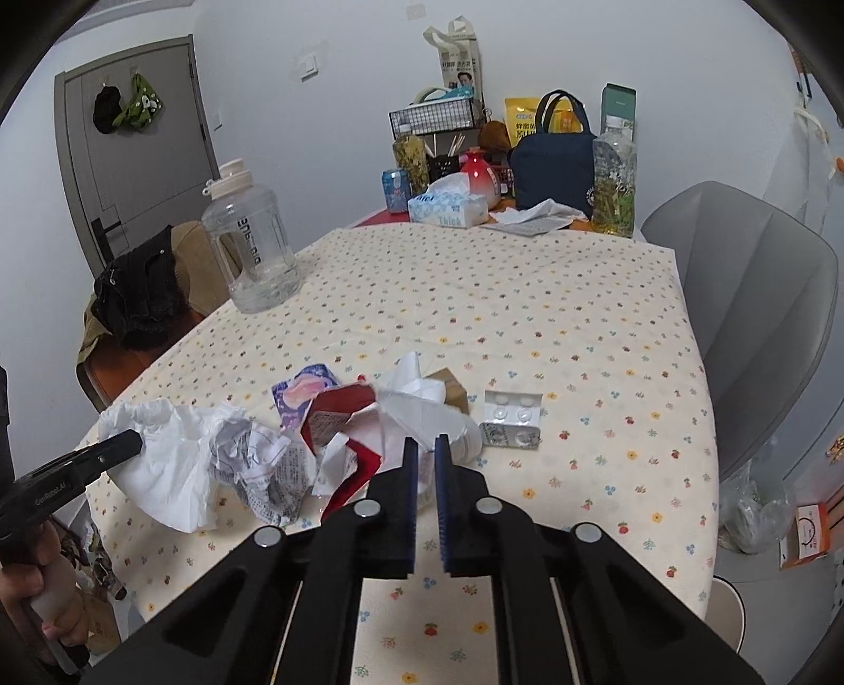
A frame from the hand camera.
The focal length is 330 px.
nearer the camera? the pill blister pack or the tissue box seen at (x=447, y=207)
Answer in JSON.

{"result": "pill blister pack"}

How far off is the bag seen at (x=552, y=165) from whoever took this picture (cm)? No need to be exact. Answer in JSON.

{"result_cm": 53}

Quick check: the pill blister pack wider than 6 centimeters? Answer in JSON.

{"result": false}

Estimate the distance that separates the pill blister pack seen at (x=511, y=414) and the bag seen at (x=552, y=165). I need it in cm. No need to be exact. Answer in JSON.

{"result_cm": 58}

